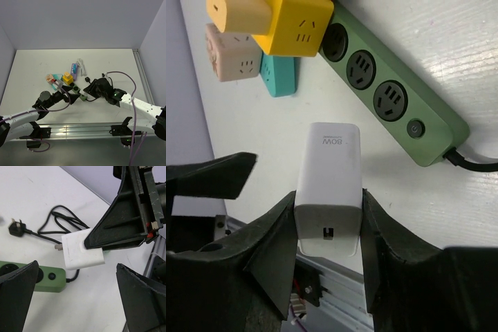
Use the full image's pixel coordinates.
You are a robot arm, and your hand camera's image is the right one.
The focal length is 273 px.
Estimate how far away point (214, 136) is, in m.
0.674
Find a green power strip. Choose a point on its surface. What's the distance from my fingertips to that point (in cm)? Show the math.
Where the fingertips would meet: at (329, 198), depth ≈ 14.9 cm
Green power strip: at (389, 97), depth ≈ 24.2 cm
Ahead = object depth − fingertip depth = 24.2 − 14.9 = 9.3 cm
Right of the fingertips ≈ 5.0 cm
Down from the fingertips ≈ -7.9 cm
Straight-line distance = √(ahead² + right² + down²) = √(9.3² + 5.0² + (-7.9)²) = 13.2 cm
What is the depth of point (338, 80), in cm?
32.5
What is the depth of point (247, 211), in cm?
62.3
